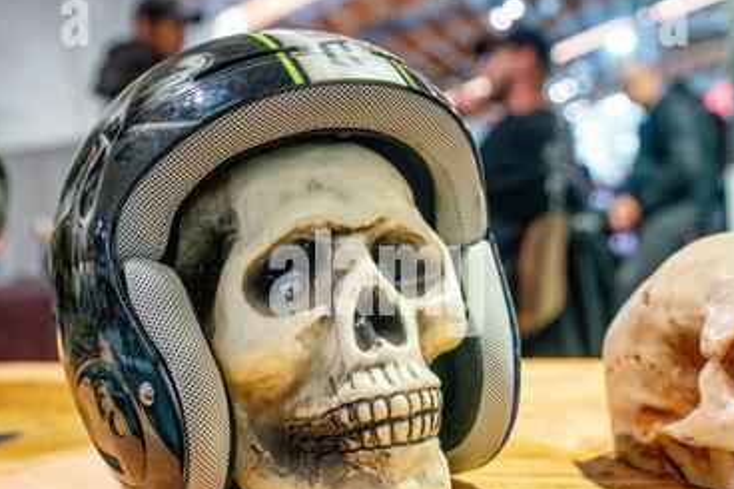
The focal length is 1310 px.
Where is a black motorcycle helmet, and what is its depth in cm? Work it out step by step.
Position in the image: (150, 302)
Edge pixels: (78, 406), (429, 86)
Span in the image = sqrt((429 - 78)**2 + (406 - 86)**2) = 475 px
Actual span ~ 25.2 cm
Distance = focal length * actual span / span in the image = 1310 * 25.2 / 475 = 69.5 cm
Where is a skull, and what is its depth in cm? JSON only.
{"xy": [328, 336], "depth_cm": 70.6}
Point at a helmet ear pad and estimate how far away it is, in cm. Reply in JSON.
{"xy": [186, 382], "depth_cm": 68.0}
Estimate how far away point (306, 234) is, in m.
0.711
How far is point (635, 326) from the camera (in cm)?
80.8
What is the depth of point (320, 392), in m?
0.701
